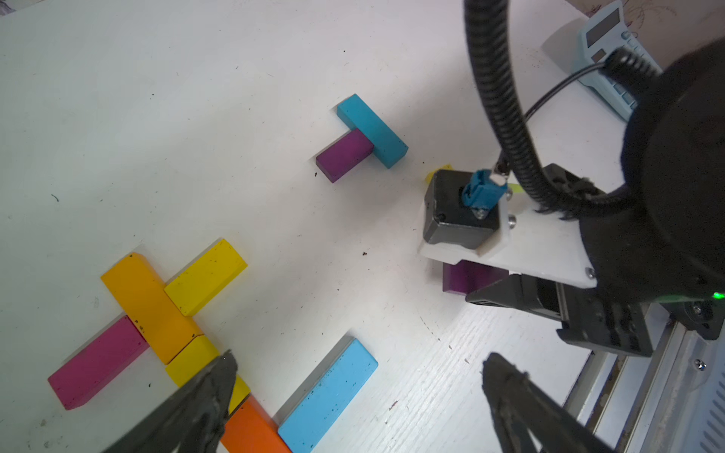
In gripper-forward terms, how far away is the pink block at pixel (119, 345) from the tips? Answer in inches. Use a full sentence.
Ignoring sideways offset, the pink block at pixel (119, 345) is ahead of the fingertips along the tool axis by 3 inches.

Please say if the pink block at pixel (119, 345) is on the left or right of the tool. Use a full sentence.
Aligning the TCP with the pink block at pixel (119, 345) requires a shift to the left.

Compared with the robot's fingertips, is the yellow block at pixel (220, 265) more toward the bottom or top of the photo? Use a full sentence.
The yellow block at pixel (220, 265) is nearer the top of the photo than the robot's fingertips.

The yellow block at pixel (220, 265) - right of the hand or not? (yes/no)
no

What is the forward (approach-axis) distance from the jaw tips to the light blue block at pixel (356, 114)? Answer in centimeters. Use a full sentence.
The remaining forward travel before the fingers are even with the light blue block at pixel (356, 114) is 25 centimeters.

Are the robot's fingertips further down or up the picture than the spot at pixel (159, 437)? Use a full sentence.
The robot's fingertips are further up in the picture.

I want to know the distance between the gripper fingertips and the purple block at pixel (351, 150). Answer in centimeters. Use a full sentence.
The purple block at pixel (351, 150) lies roughly 22 centimeters from the fingertips.

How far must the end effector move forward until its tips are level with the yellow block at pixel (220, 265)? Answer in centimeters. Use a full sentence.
The forward offset of the yellow block at pixel (220, 265) from the gripper's fingertips along the tool axis is 12 centimeters.

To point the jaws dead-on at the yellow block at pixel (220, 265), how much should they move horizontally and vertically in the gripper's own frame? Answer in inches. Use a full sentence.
To center the yellow block at pixel (220, 265) on the tool axis, the gripper moves 5 inches left and 2 inches down.

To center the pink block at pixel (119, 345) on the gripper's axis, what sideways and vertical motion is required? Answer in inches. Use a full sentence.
Aligning the claw with the pink block at pixel (119, 345) in the gripper frame takes 7 inches left and 3 inches down.

